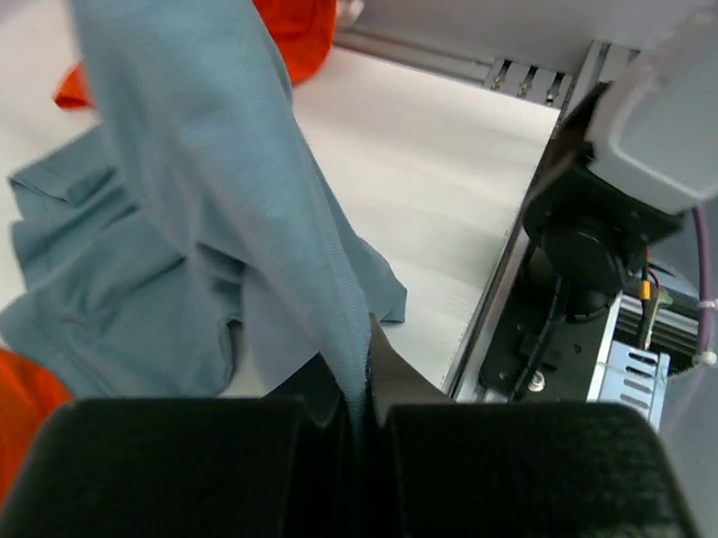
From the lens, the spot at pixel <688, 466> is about 10.7 inches away.
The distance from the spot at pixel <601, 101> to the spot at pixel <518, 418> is 9.2 inches.
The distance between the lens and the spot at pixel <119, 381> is 12.5 inches.
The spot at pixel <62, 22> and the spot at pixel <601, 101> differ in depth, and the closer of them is the spot at pixel <601, 101>.
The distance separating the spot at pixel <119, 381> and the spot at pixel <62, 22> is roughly 20.4 inches.
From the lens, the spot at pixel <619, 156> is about 7.6 inches away.
